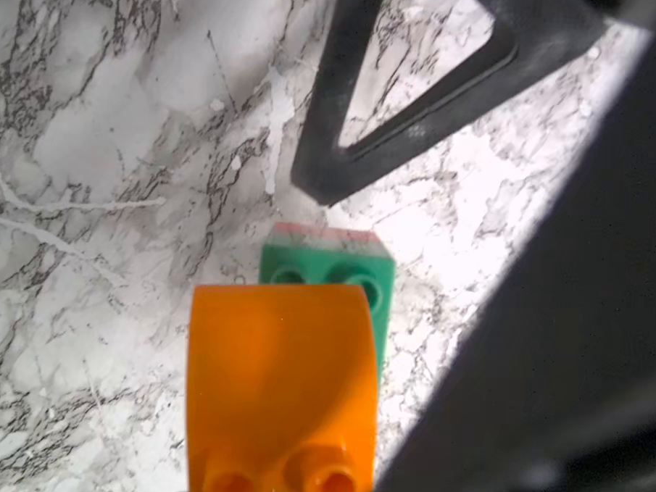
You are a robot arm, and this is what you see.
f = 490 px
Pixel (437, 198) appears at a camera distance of 20 centimetres.
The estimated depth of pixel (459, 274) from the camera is 21 centimetres.
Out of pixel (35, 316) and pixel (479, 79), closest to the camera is pixel (479, 79).
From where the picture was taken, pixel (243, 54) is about 19 centimetres away.
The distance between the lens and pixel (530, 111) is 20 centimetres.
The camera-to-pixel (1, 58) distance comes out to 18 centimetres.
